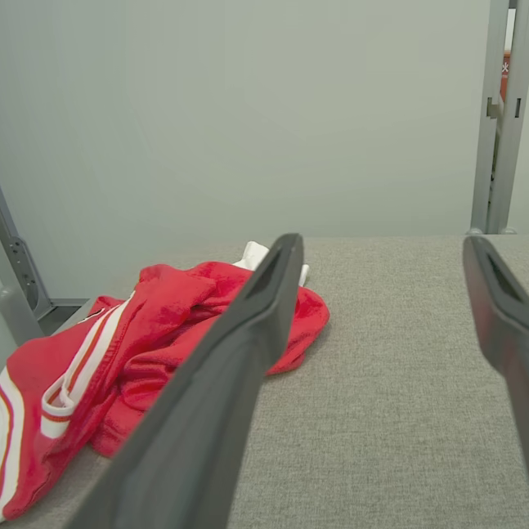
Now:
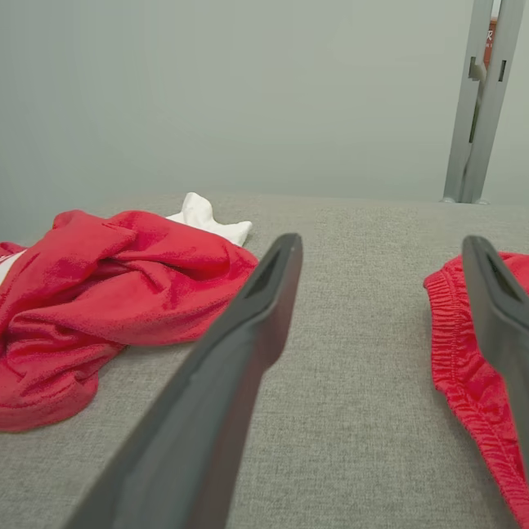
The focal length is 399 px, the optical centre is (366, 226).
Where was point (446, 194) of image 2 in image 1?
[473, 225]
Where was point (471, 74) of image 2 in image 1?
[488, 113]
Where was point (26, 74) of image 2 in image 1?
[84, 142]
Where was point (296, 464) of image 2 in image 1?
[383, 475]
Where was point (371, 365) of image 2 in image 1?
[435, 386]
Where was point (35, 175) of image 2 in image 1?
[90, 231]
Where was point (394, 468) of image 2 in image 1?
[468, 474]
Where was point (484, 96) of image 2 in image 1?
[503, 129]
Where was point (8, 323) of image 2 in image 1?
[124, 366]
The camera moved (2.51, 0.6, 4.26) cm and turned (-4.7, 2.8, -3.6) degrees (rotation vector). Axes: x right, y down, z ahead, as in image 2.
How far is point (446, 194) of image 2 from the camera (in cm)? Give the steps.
In image 1: (473, 225)
Lens distortion: small
With the camera's turn undone = (473, 225) rotated by (4.7, -2.8, 3.6) degrees = (454, 198)
Shift in x = 454 - 446 = 8 px, too small to triangulate
Depth by eye ≈ 78.7 cm
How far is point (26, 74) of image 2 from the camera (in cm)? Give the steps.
In image 1: (84, 142)
Lens distortion: too large to triangulate
Depth by eye ≈ 66.7 cm
